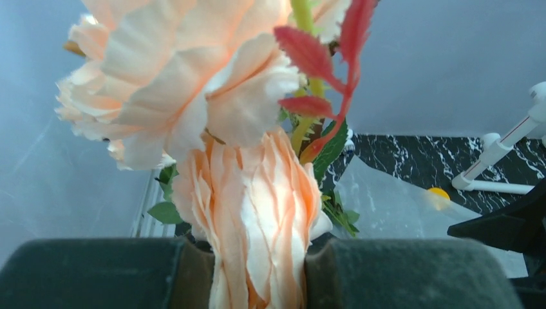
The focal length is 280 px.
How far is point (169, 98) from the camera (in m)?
0.07
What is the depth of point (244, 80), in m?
0.07
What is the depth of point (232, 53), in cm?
7.3
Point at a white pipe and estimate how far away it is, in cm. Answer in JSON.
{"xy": [494, 152], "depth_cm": 61.2}
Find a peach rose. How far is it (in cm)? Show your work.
Position in the image: (247, 193)
Edge pixels: (207, 239), (320, 201)
Apparent size = √((320 − 207)² + (239 − 201)²) = 119 px
Real size ≈ 3.5 cm
Depth = focal length × real size / apparent size = 280 × 3.5 / 119 = 8.2 cm
